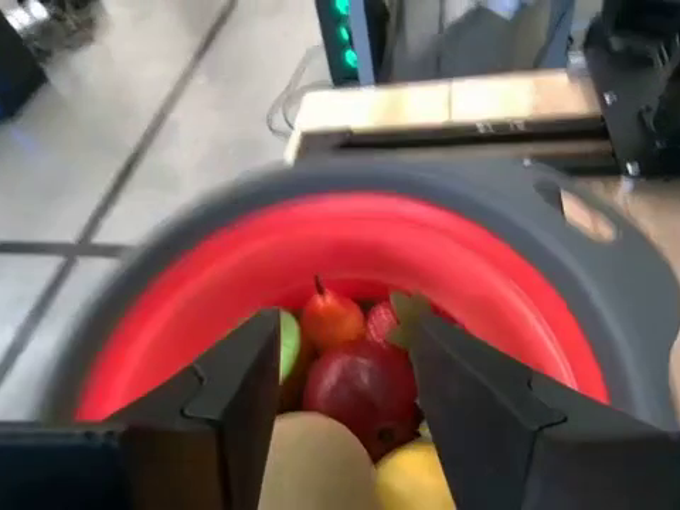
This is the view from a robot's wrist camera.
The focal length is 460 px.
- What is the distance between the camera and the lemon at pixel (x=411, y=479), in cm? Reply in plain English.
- The estimated depth of the lemon at pixel (x=411, y=479) from the camera is 14.8 cm.
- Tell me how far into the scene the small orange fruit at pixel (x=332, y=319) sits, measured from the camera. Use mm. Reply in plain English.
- In camera coordinates, the small orange fruit at pixel (x=332, y=319) has a depth of 193 mm.
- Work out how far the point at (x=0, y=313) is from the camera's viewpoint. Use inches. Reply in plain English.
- The point at (x=0, y=313) appears at a camera distance of 64.2 in.
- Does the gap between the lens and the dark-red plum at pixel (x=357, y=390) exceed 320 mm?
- No
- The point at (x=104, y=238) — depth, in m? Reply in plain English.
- The point at (x=104, y=238) sits 1.795 m from the camera.
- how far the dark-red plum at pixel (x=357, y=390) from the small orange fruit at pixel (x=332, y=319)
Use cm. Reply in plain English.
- The direct distance between the dark-red plum at pixel (x=357, y=390) and the small orange fruit at pixel (x=332, y=319) works out to 3.6 cm.
